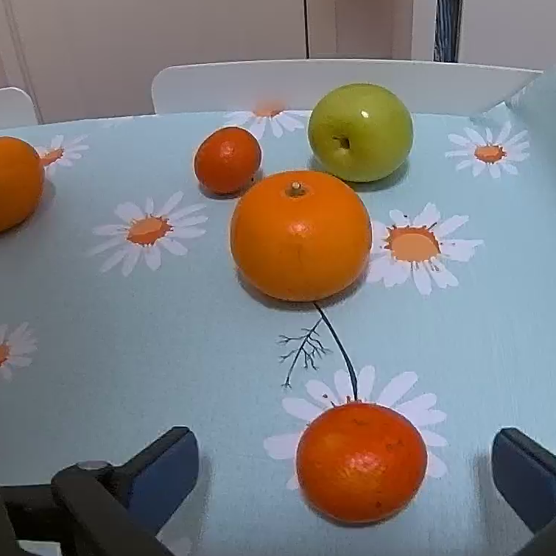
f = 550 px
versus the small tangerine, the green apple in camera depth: farther
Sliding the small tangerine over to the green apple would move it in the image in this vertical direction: up.
